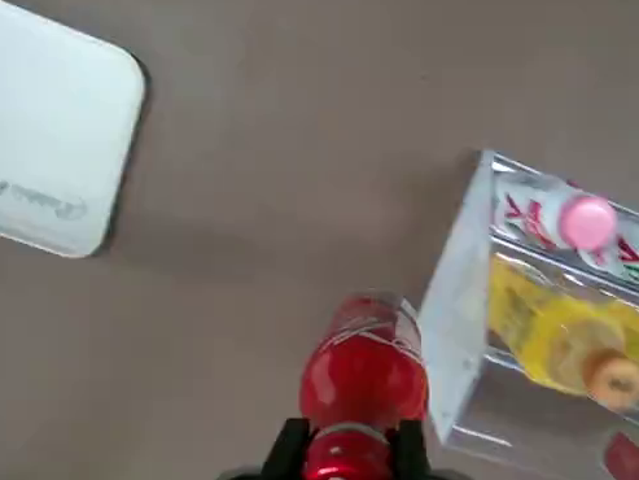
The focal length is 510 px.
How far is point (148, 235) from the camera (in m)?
0.540
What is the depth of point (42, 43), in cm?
48.9
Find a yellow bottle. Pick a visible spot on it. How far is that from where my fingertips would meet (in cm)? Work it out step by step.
Where the fingertips would meet: at (355, 445), depth: about 15.6 cm
Yellow bottle: at (568, 343), depth: about 30.4 cm
Ahead = object depth - fingertip depth = 30.4 - 15.6 = 14.8 cm
Right of the fingertips: about 12.1 cm
Down from the fingertips: about -1.4 cm
Total distance = sqrt(ahead^2 + right^2 + down^2) = sqrt(14.8^2 + 12.1^2 + (-1.4)^2) = 19.2 cm
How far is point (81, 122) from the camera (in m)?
0.506
